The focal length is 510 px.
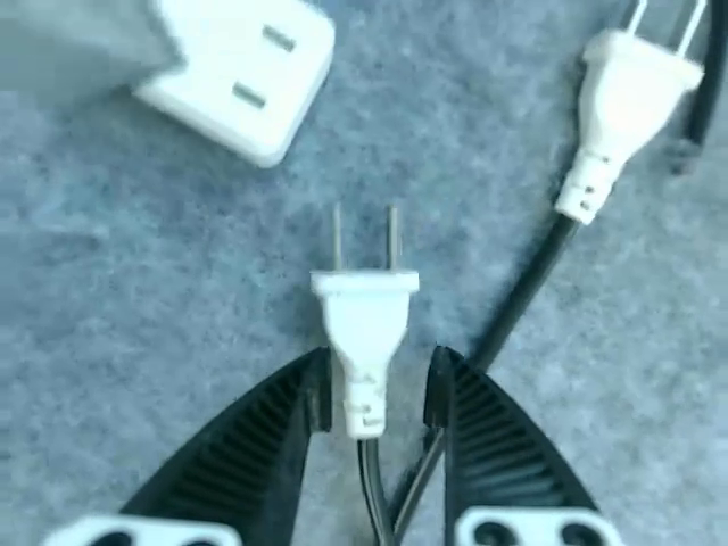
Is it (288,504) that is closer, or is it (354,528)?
(288,504)

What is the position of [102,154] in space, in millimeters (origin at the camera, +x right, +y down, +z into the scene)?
(-61, -27, 116)

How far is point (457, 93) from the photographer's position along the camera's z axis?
0.392 ft

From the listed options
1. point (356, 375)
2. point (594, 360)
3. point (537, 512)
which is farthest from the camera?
point (594, 360)

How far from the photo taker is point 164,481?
0.276 ft

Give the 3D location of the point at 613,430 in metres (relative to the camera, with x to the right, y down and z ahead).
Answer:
(0.062, 0.041, 0.136)

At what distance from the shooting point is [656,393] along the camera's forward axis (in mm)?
135

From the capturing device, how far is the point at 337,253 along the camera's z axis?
121 millimetres

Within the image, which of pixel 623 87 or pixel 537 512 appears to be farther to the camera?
pixel 623 87

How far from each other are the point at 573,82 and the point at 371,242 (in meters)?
0.061

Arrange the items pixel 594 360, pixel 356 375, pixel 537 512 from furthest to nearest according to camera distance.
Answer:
pixel 594 360, pixel 356 375, pixel 537 512

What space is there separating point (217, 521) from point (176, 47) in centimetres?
8.3

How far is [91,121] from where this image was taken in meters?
0.114

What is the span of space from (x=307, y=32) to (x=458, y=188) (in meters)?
0.048

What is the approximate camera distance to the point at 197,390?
0.413 ft

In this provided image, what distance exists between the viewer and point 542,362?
0.132 m

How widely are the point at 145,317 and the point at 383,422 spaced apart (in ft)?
0.201

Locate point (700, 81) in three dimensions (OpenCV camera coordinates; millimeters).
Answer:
(77, -46, 123)

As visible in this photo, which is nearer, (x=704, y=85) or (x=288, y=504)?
(x=288, y=504)

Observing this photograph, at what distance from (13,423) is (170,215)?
64 mm

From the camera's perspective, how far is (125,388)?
0.124 m

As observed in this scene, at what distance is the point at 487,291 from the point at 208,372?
0.071 m

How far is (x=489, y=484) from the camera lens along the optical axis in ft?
0.275
